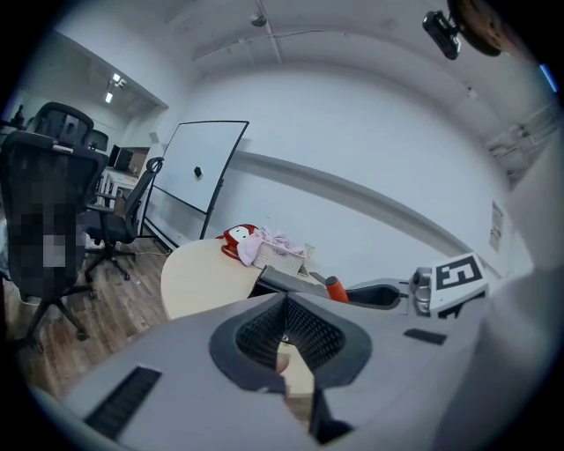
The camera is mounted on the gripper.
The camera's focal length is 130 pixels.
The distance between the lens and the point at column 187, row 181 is 109.0 centimeters.
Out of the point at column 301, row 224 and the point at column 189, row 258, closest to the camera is the point at column 189, row 258.
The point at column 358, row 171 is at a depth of 89.4 centimeters.
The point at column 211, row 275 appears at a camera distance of 42.5 centimeters.
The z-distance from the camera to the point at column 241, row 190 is 124.6 centimeters.
